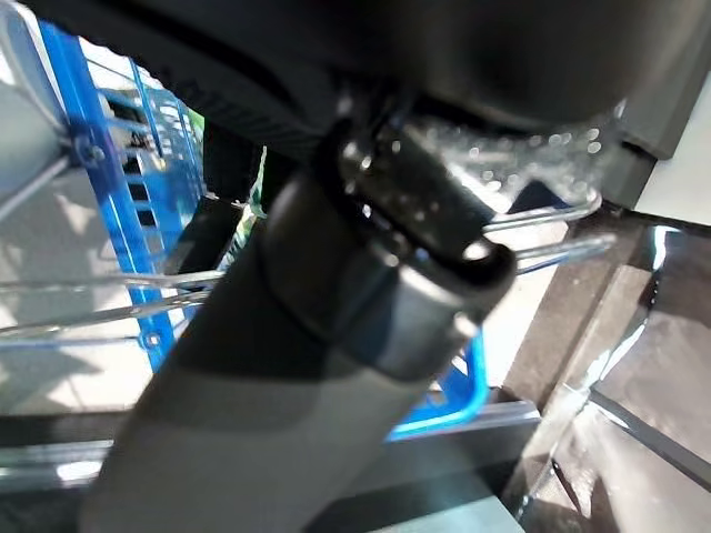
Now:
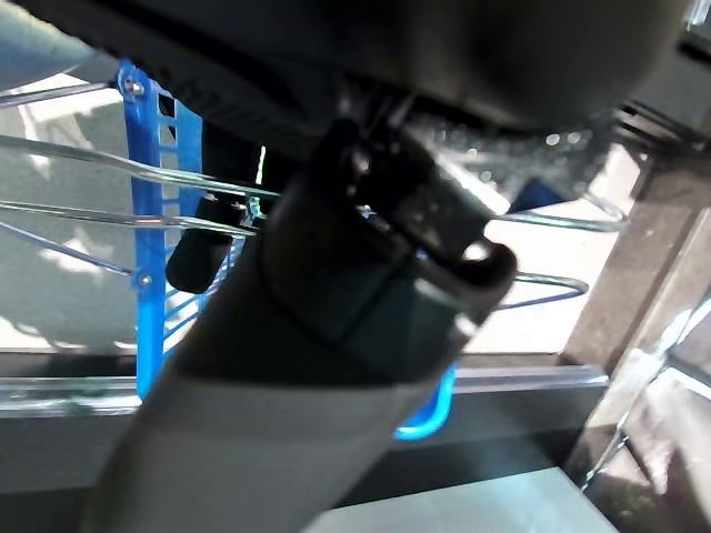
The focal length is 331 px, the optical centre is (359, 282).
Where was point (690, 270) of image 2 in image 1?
[609, 317]
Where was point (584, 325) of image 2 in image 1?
[521, 362]
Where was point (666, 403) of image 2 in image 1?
[590, 434]
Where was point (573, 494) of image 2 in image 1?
[510, 522]
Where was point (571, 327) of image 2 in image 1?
[510, 363]
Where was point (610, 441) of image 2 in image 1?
[542, 469]
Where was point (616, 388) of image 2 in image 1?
[547, 420]
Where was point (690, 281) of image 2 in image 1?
[609, 326]
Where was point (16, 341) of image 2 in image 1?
out of view
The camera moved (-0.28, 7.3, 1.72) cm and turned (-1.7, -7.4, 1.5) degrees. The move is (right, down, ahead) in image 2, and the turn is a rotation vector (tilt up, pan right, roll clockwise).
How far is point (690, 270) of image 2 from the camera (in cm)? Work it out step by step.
Same point in image 1: (609, 317)
Lens distortion: small
With the camera's turn undone = (609, 317) rotated by (1.7, 7.4, -1.5) degrees = (684, 303)
Disparity in y = 303 − 270 = 33 px
Pixels from centre = 303 − 282 = 21 px
Depth = (focal length × move down − pixels from centre × move ahead) / disparity = (331 × 7.3 − 21 × 1.72) / 33 = (2416.3 − 36.12) / 33 = 2380.18 / 33 = 72.1 cm
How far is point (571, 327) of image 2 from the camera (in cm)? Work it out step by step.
Same point in image 1: (510, 363)
Lens distortion: small
With the camera's turn undone = (510, 363) rotated by (1.7, 7.4, -1.5) degrees = (566, 353)
Disparity in y = 353 − 327 = 26 px
Pixels from centre = 353 − 282 = 71 px
Depth = (focal length × move down − pixels from centre × move ahead) / disparity = (331 × 7.3 − 71 × 1.72) / 26 = (2416.3 − 122.12) / 26 = 2294.18 / 26 = 88.2 cm
